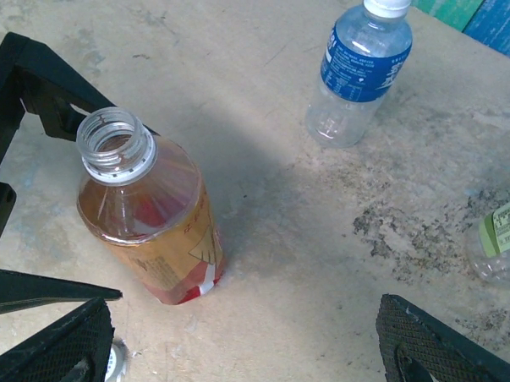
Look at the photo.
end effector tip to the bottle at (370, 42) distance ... 23.3 cm.
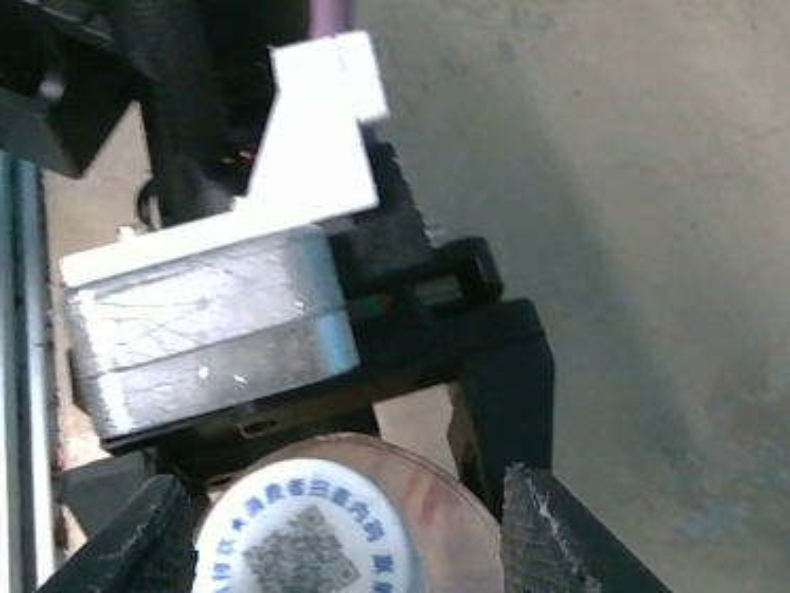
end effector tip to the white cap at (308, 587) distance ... 1.7 cm.
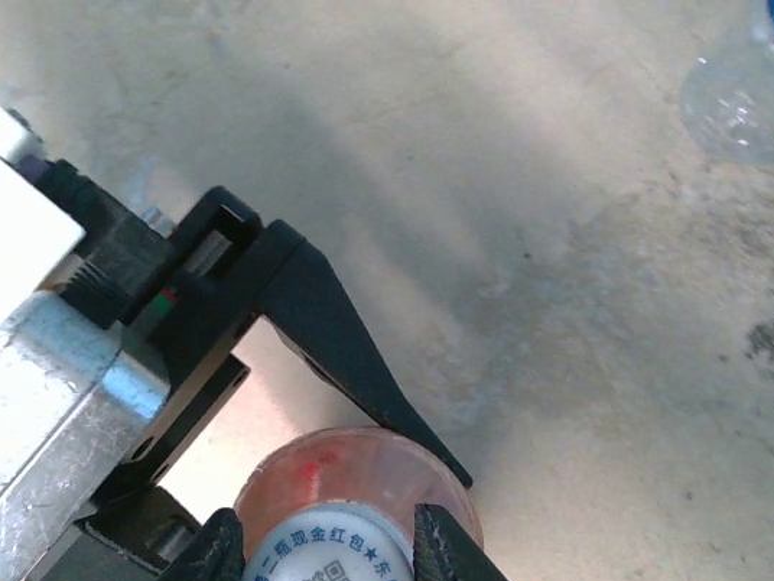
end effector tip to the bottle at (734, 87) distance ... 32.0 cm.
